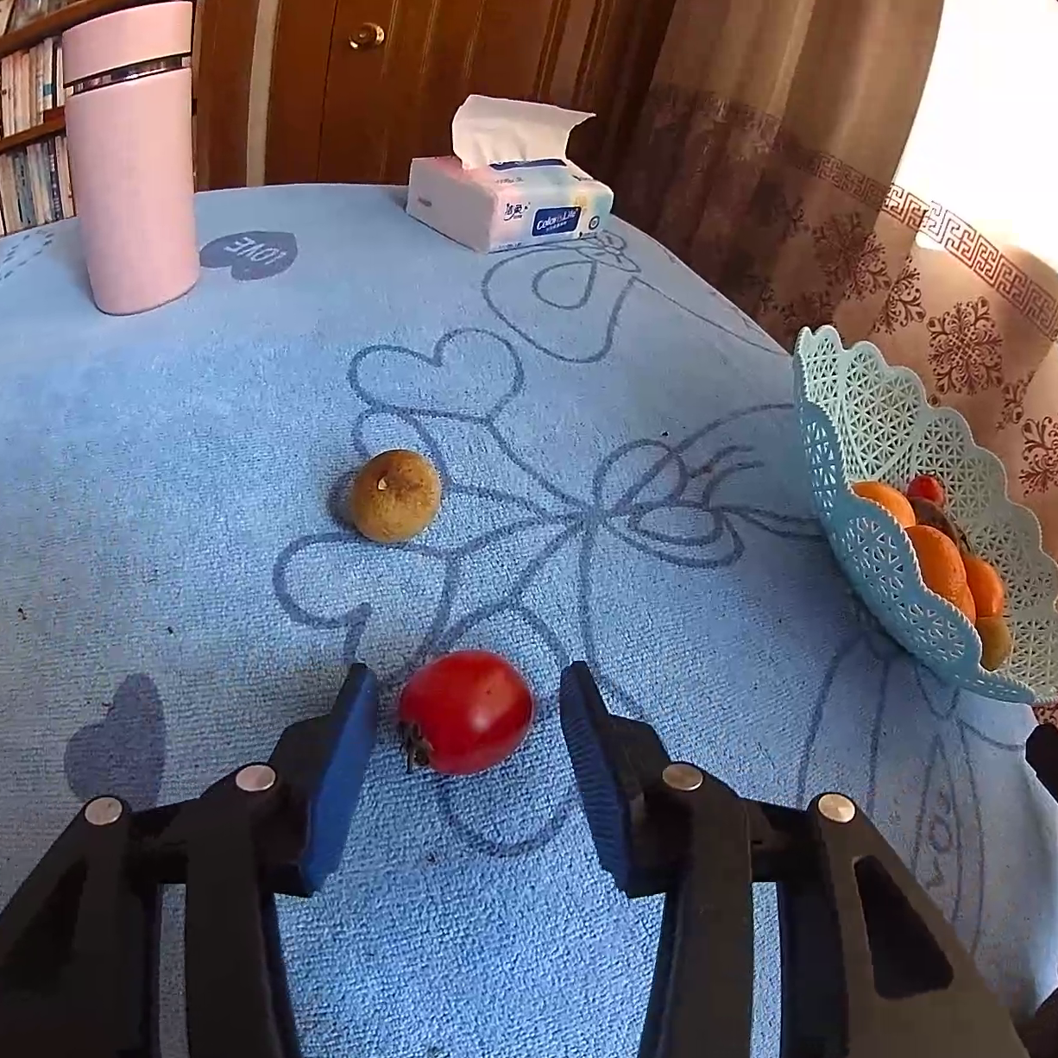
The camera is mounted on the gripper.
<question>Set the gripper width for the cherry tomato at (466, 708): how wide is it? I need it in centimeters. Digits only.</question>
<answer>3.0</answer>
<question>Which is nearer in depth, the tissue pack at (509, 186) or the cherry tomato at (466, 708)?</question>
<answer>cherry tomato</answer>
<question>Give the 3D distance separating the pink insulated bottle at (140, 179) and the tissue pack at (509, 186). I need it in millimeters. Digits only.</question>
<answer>216</answer>
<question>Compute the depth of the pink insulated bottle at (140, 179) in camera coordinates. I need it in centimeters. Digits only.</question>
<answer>16.6</answer>
